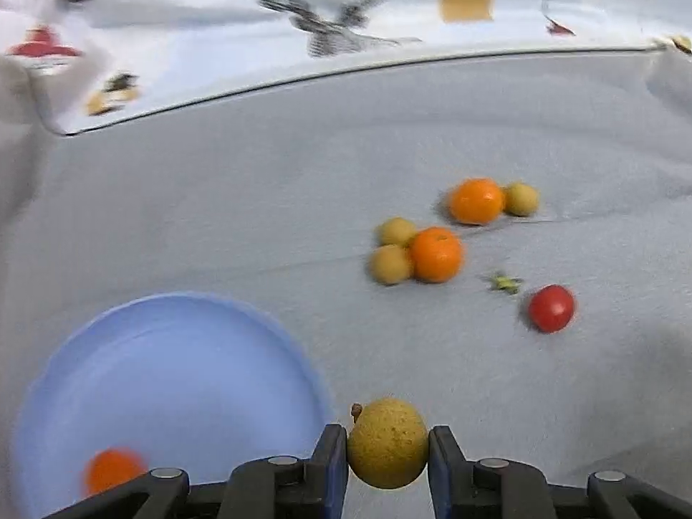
Operator: Before I do anything, I need to know how wide the red tomato at pixel (554, 307) is.
a. 0.017 m
b. 0.033 m
Robot: b
Operator: Please tell me the depth of the blue plate at pixel (195, 381) as seen from the camera.
a. 0.637 m
b. 0.151 m
c. 0.310 m
Robot: c
Operator: Could you work out the distance between the red tomato at pixel (554, 307) and the speckled yellow-green fruit at pixel (390, 436)?
a. 0.130 m
b. 0.240 m
Robot: b
